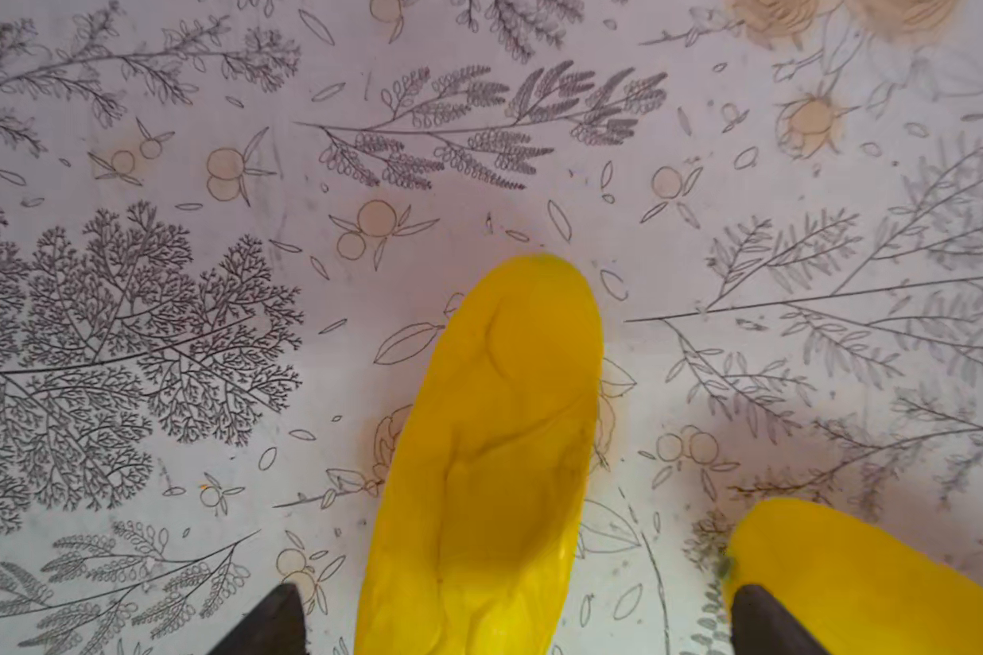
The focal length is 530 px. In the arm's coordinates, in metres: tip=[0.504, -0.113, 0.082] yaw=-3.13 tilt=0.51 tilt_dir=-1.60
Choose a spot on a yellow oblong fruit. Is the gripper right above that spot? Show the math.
Yellow oblong fruit: pixel (473, 548)
Spot straight below the gripper: (518, 551)
Offset right in the picture ≈ -0.010 m
Offset up in the picture ≈ 0.001 m
Picture right, in the arm's axes = (cos(yaw), sin(yaw)) = (cos(-3.13), sin(-3.13)) = (-1.000, -0.012)
Picture up, in the arm's axes = (-sin(yaw), cos(yaw)) = (0.012, -1.000)
Move = offset right * picture right + offset up * picture up = -0.010 * (-1.000, -0.012) + 0.001 * (0.012, -1.000) = (0.010, -0.001) m
New position = tip + move = (0.504, -0.113) + (0.010, -0.001) = (0.514, -0.114) m
Length of the move = sqrt(0.010^2 + (-0.001)^2) = 0.010 m
Lined up (within 0.02 m)? 0.010 < 0.02, so yes
